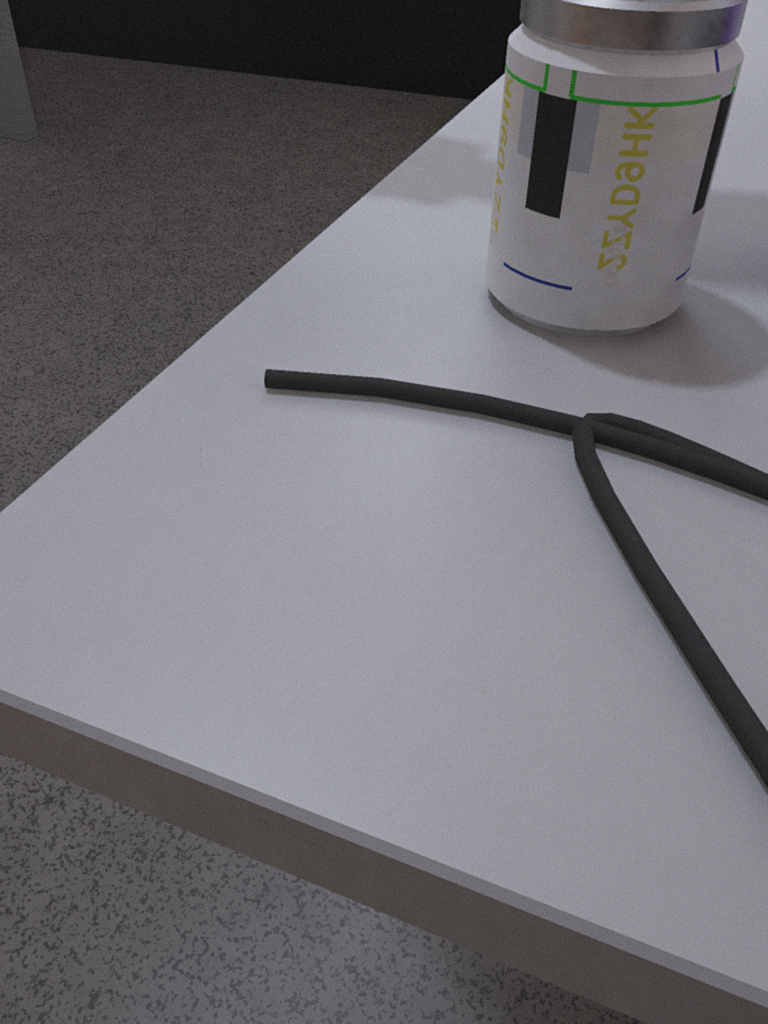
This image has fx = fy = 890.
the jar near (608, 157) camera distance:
30 centimetres.
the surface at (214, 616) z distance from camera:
23 centimetres.
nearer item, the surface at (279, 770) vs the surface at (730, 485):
The surface at (279, 770).
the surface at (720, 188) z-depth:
47 centimetres.
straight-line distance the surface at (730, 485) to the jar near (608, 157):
12 centimetres.
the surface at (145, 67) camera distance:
332 centimetres.
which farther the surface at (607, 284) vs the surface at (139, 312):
The surface at (139, 312).
